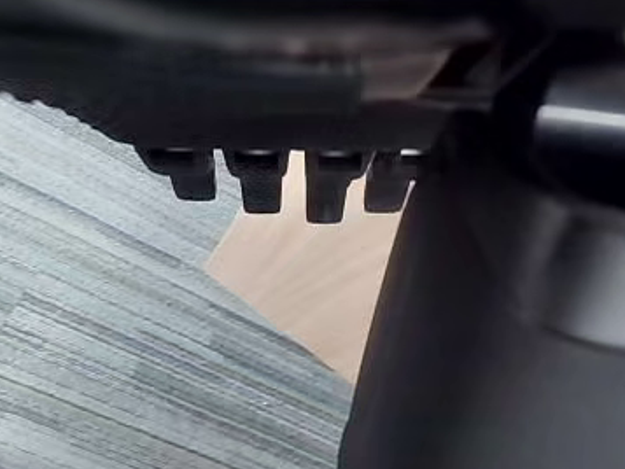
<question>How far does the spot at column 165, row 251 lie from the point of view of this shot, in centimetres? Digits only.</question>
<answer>72.3</answer>
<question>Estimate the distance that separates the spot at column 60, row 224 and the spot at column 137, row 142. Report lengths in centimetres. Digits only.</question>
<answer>67.2</answer>
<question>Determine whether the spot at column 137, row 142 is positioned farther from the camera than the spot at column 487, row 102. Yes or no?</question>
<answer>yes</answer>
